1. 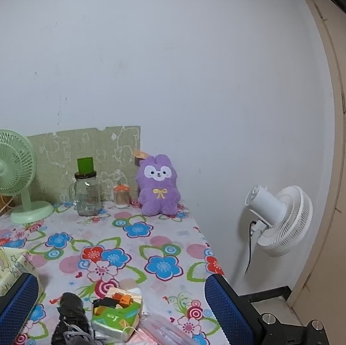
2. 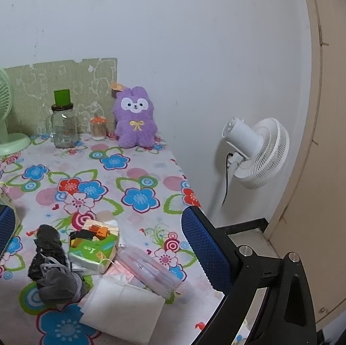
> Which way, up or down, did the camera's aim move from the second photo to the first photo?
up
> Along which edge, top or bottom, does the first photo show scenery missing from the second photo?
top
